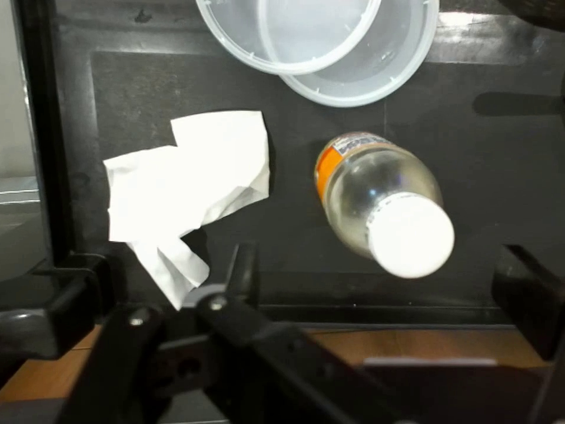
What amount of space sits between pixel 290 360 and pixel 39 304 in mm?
242

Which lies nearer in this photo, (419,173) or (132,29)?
(419,173)

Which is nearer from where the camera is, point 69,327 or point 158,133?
point 69,327

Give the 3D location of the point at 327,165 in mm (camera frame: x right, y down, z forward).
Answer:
(28, -29, 263)

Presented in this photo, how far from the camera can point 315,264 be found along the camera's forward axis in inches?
13.53

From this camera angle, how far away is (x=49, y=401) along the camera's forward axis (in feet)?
1.167

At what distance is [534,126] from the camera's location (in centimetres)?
30.6

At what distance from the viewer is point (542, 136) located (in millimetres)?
308

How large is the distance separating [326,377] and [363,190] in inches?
5.19

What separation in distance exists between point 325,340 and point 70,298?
0.213 metres

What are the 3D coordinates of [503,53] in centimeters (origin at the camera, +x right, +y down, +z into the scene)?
(15.2, -10.9, 29.2)

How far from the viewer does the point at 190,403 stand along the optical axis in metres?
0.348

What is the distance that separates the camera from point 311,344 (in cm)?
9.1

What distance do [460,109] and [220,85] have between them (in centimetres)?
17.1

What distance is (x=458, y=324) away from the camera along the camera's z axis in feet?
1.121

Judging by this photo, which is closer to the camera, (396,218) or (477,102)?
(396,218)

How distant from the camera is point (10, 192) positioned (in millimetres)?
998

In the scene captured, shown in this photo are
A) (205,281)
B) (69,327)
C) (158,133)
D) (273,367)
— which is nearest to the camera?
(273,367)

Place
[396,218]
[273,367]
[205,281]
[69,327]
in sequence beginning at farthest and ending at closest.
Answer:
[205,281]
[69,327]
[396,218]
[273,367]

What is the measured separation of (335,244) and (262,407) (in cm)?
24.6

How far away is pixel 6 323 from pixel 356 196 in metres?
0.223

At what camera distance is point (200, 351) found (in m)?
0.112

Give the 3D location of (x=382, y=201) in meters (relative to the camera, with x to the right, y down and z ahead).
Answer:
(0.043, -0.005, 0.184)
